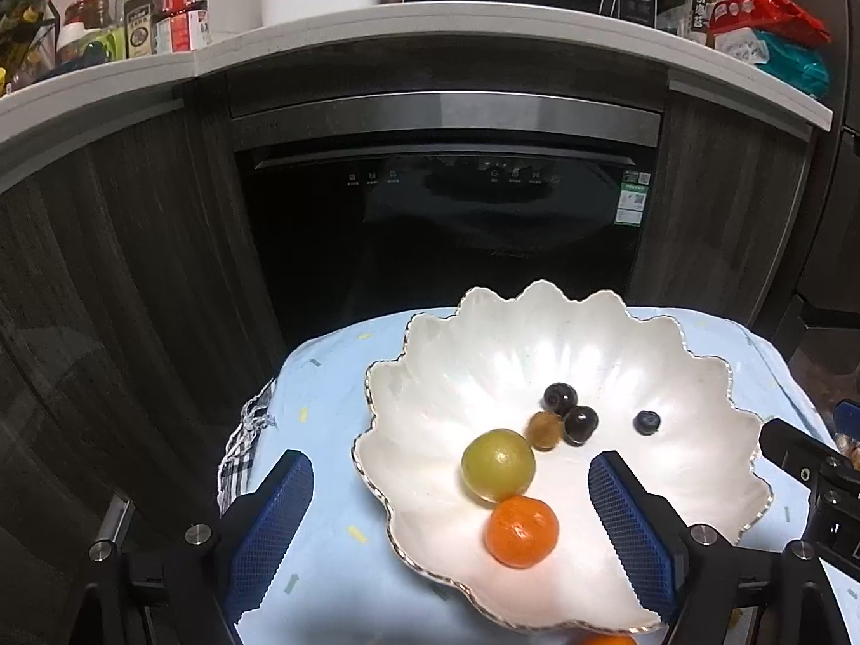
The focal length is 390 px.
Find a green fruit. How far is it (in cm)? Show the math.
Location: (497, 465)
Endpoints: (461, 480), (533, 451)
Size in the image = √((533 − 461)² + (480 − 451)²) = 78 px
True size ≈ 4.8 cm
Distance = focal length × true size ÷ size in the image = 390 × 4.8 ÷ 78 = 24.0 cm
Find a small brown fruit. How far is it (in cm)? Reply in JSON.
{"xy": [545, 428], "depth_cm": 26.9}
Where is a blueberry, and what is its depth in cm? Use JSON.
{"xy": [647, 422], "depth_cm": 28.0}
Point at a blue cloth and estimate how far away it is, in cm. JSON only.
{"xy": [341, 635], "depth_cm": 17.9}
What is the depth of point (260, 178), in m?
0.455
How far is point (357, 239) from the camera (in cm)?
52.8
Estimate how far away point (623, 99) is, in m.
0.383
